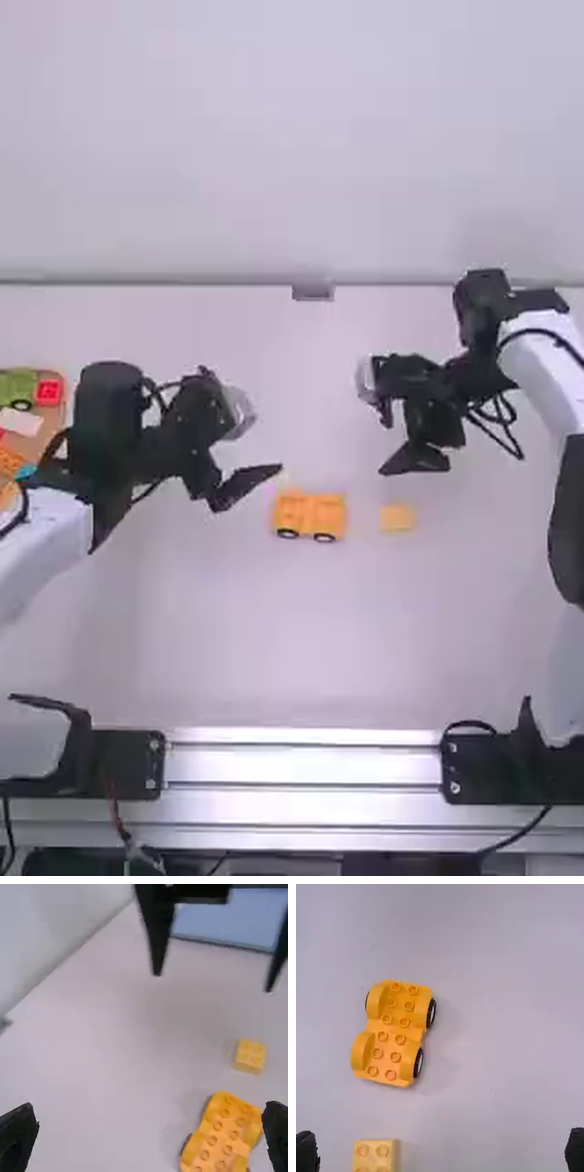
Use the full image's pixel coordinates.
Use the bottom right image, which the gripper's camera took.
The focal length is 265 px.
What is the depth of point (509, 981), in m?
0.26
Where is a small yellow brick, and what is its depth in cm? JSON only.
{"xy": [375, 1169], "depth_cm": 20.4}
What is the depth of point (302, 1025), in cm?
25.9
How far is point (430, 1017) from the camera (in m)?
0.24
